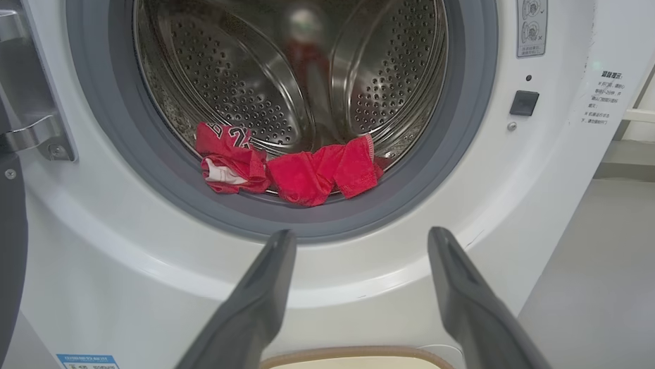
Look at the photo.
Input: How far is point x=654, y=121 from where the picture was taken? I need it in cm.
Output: 132.6
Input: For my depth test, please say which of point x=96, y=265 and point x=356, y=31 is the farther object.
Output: point x=356, y=31
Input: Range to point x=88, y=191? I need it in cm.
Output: 33.9
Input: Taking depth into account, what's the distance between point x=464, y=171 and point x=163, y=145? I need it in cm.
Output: 30.0
